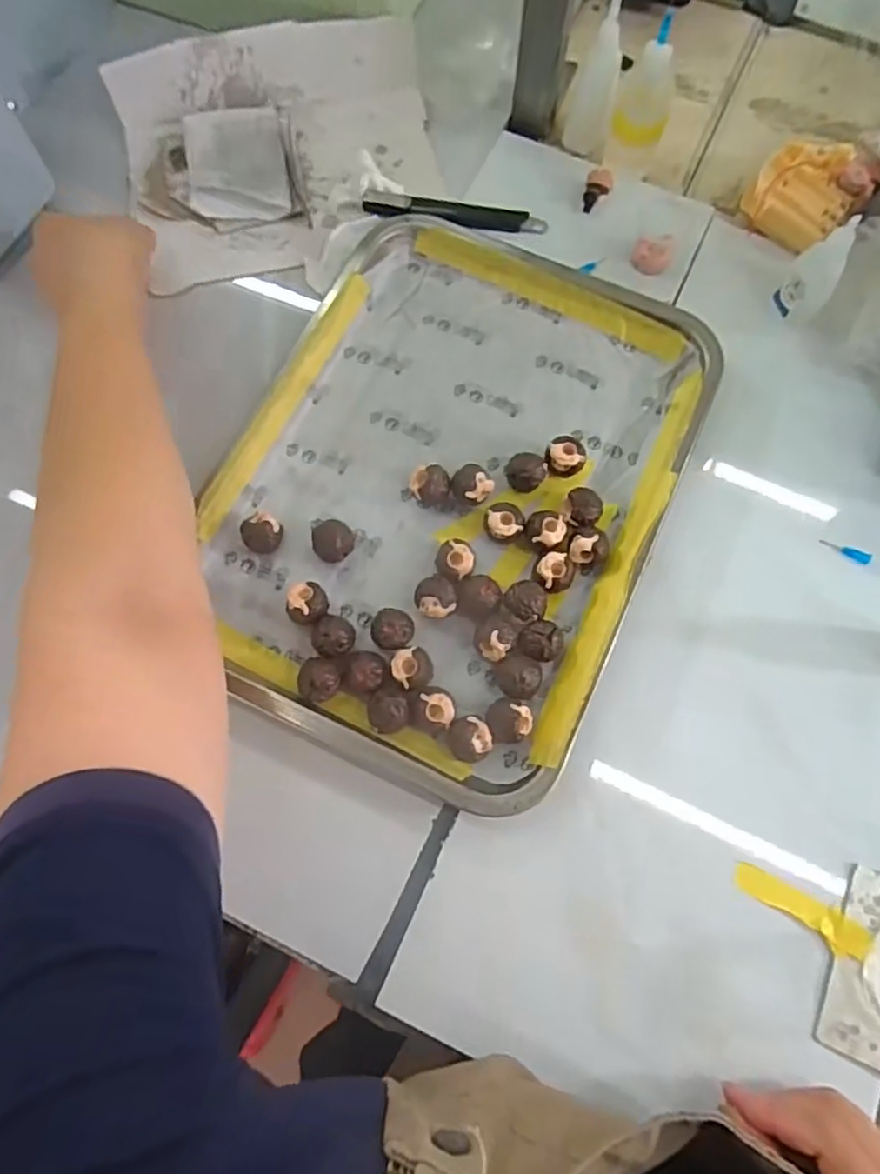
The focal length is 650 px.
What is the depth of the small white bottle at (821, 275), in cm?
42.9
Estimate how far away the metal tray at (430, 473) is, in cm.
41.1
